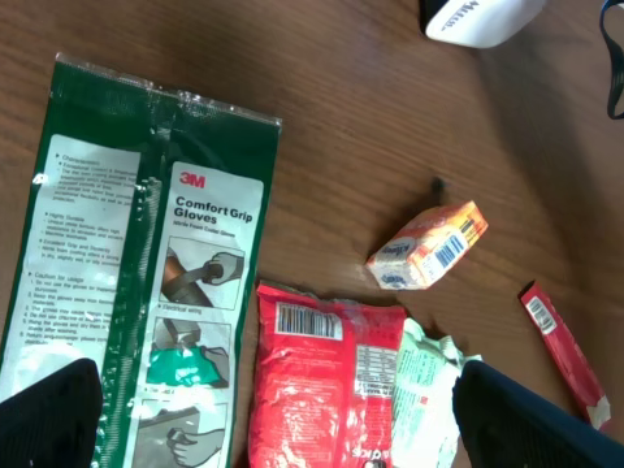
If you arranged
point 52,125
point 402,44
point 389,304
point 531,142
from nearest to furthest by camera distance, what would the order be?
point 52,125
point 389,304
point 402,44
point 531,142

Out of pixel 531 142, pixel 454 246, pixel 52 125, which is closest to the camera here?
pixel 52 125

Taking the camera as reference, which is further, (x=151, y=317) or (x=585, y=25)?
(x=585, y=25)

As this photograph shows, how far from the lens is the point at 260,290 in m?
0.276

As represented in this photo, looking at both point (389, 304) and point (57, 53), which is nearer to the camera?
point (57, 53)

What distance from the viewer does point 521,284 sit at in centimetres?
39.7

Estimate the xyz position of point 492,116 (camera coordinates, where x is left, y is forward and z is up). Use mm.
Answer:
(-163, 399, 107)

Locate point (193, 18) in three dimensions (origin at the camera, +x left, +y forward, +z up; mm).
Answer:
(81, 280, 146)

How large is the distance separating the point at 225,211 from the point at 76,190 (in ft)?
0.287

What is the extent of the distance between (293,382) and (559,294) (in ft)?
0.965

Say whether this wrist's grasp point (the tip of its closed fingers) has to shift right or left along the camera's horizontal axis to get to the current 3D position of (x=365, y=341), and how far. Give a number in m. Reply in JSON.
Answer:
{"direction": "right", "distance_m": 0.044}

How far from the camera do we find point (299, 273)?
0.299 metres

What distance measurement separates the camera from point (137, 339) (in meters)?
0.234

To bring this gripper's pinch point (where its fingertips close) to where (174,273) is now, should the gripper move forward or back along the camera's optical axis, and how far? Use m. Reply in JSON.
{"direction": "forward", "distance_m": 0.150}

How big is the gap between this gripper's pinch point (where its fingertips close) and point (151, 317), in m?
0.167

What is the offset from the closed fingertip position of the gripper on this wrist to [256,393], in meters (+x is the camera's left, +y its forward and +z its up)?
(0.025, 0.166, -0.066)

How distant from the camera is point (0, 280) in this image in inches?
8.56

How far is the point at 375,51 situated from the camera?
0.346 m

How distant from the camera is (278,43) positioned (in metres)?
0.307

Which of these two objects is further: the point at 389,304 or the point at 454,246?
the point at 389,304

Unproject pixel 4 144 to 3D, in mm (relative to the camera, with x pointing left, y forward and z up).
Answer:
(175, 223, 51)

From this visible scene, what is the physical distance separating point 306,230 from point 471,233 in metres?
0.114

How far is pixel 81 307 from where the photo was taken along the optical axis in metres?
0.225

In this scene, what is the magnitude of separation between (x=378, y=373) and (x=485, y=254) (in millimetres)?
166

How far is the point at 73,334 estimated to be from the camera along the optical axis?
222 mm

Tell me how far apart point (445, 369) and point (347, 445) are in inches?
3.62

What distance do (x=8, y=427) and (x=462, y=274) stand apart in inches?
13.78
